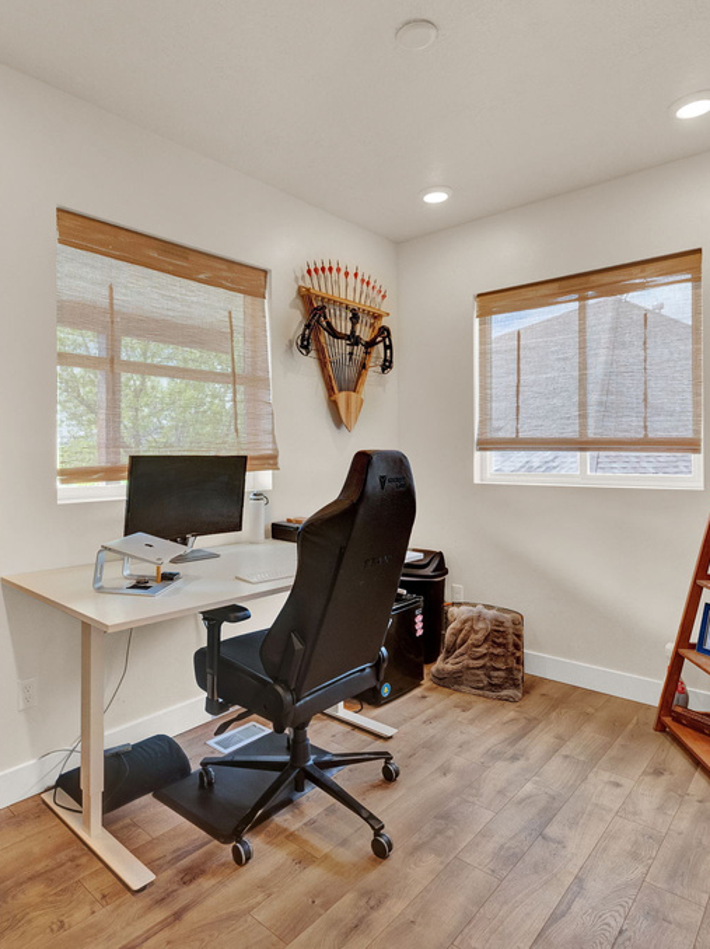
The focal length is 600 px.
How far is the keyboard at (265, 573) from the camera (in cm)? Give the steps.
Edges: (235, 576), (295, 574)
Physical size ≈ 21.7 cm
Size in pixels = √((295 - 235)² + (576 - 574)²) = 60 px
Distance from the camera = focal length × physical size / size in pixels = 600 × 21.7 / 60 = 217.0 cm
